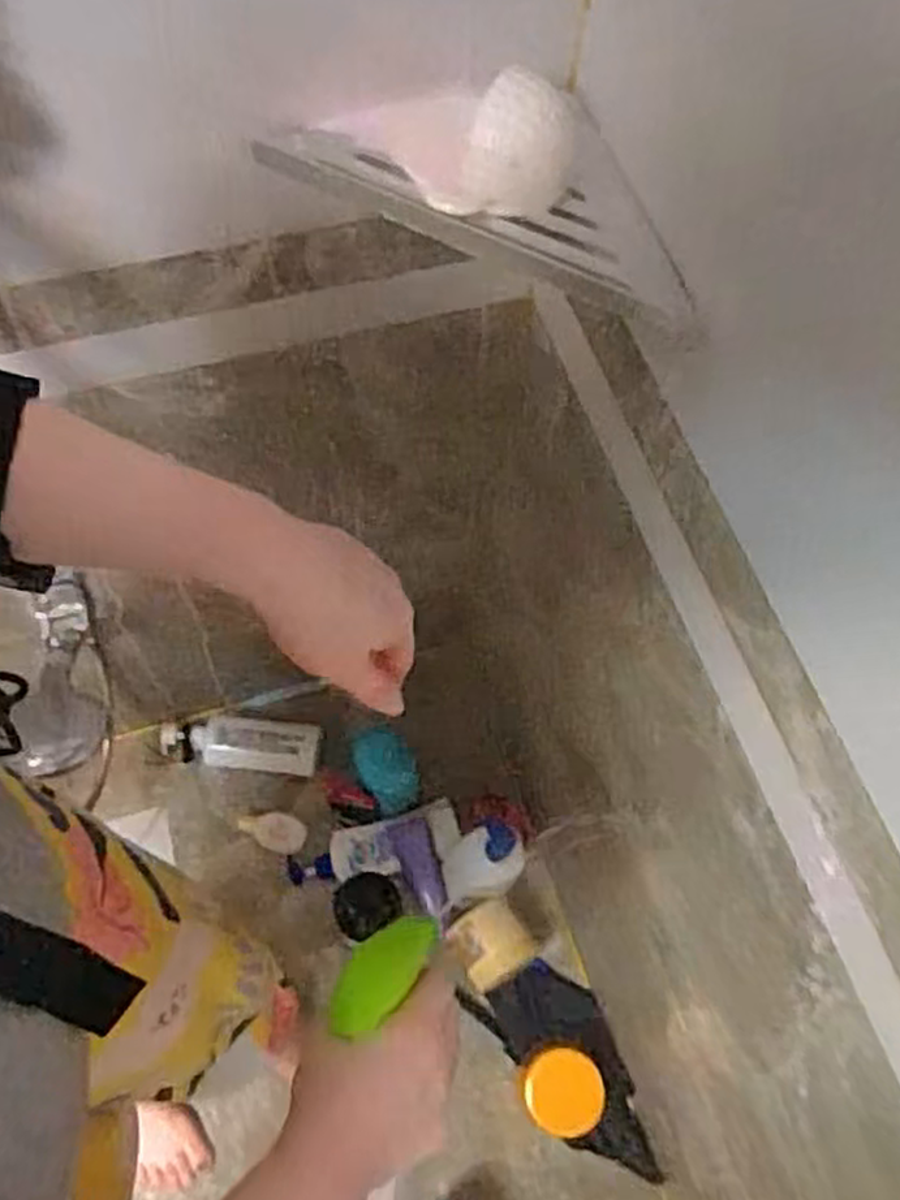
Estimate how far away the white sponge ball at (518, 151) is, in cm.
58.9
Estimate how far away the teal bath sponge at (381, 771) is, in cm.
139.5
